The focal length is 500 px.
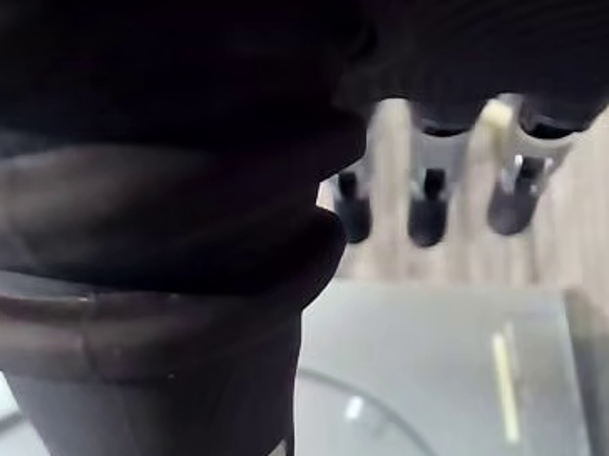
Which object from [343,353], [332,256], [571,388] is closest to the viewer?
[332,256]

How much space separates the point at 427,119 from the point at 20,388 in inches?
3.48

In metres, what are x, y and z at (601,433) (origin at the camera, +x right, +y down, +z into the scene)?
(0.308, 0.214, 0.478)

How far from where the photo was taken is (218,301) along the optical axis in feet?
0.240

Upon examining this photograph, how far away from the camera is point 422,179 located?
162mm

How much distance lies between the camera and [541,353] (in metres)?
0.528

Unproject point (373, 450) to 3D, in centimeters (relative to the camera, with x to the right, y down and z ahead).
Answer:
(5.6, 18.1, 40.0)

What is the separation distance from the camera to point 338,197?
0.534 feet

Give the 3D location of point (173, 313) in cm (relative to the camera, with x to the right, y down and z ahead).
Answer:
(-1.7, 1.2, 7.1)

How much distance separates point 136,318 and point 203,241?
16 mm

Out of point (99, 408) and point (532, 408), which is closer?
point (99, 408)

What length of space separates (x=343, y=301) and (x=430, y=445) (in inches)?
6.19

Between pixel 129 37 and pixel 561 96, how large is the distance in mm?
75

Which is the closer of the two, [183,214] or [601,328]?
[183,214]

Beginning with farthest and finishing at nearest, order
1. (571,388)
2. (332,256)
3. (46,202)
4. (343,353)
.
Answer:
1. (571,388)
2. (343,353)
3. (332,256)
4. (46,202)

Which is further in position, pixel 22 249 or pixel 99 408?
pixel 99 408

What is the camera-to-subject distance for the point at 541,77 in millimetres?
85

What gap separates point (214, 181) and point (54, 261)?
0.067ft

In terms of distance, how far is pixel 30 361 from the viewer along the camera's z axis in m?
0.072

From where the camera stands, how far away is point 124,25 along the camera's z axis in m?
0.053

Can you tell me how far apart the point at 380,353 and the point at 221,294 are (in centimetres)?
36.8

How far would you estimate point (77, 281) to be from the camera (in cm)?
6.8

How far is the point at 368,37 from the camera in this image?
7.1cm
